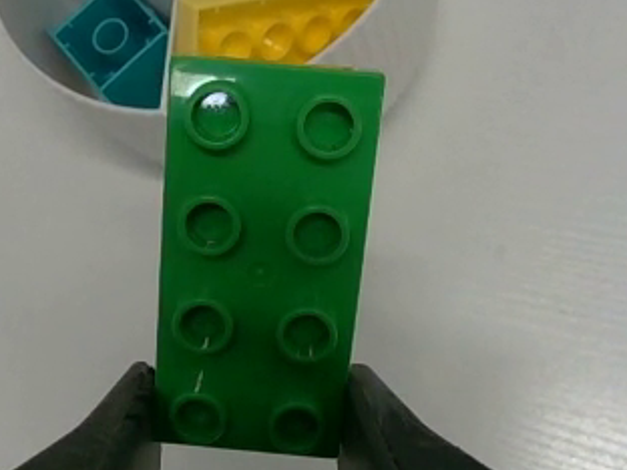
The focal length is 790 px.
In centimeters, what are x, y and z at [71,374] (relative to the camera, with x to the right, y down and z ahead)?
(-9.9, 5.7, 31.4)

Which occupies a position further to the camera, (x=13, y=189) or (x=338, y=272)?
(x=13, y=189)

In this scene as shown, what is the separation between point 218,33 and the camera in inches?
9.34

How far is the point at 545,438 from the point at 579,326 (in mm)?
41

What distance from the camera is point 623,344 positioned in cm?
27.8

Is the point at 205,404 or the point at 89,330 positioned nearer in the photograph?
the point at 205,404

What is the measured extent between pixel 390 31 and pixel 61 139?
0.165m

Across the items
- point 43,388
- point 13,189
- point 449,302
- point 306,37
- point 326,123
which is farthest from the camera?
point 13,189

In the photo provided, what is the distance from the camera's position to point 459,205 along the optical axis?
0.300 m

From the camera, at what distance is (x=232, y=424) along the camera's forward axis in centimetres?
12.9

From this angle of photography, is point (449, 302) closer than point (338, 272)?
No

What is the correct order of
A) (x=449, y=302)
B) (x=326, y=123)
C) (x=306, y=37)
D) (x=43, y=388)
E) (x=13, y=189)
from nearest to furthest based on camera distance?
(x=326, y=123) < (x=306, y=37) < (x=449, y=302) < (x=43, y=388) < (x=13, y=189)

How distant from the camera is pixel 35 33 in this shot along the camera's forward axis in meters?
0.269

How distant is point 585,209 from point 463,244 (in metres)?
0.045

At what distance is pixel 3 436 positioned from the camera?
0.313 metres

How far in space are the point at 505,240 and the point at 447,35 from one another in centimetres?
8.6

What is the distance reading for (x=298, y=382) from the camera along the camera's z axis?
0.128 meters

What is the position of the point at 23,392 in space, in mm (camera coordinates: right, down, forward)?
(-120, 65, 316)

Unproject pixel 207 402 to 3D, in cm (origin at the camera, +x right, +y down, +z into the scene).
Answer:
(-1.7, 2.7, 12.6)

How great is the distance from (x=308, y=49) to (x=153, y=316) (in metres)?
0.127

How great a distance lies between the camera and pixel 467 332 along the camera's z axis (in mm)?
288

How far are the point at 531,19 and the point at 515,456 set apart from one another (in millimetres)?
165

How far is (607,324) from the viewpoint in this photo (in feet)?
0.919
